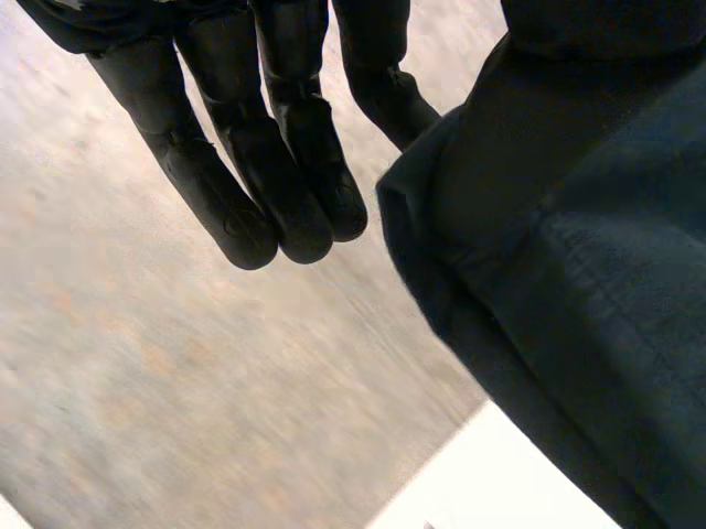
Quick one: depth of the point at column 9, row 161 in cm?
60.1
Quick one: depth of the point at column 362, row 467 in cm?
70.0
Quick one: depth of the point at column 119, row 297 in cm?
62.7
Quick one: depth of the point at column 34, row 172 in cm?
60.7
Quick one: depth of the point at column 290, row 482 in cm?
67.6
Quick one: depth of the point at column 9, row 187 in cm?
60.1
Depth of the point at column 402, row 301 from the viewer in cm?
73.5
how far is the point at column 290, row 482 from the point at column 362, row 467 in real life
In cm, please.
11.6
